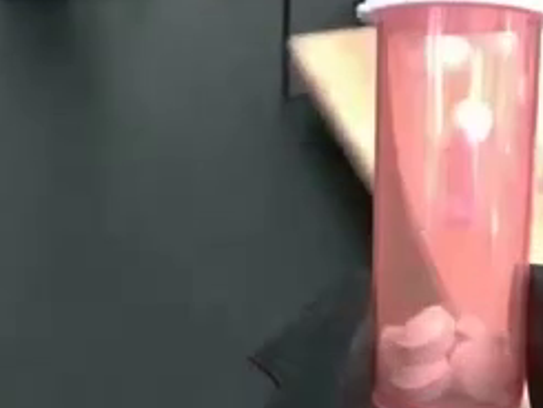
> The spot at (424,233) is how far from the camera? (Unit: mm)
approximately 97 millimetres
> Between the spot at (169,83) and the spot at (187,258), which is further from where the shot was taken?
the spot at (169,83)
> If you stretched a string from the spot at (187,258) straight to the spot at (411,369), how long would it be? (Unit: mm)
approximately 310 millimetres
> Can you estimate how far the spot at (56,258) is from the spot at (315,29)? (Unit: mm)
approximately 297 millimetres
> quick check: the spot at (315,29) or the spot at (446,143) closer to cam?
the spot at (446,143)
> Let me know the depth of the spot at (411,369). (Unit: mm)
approximately 97 millimetres
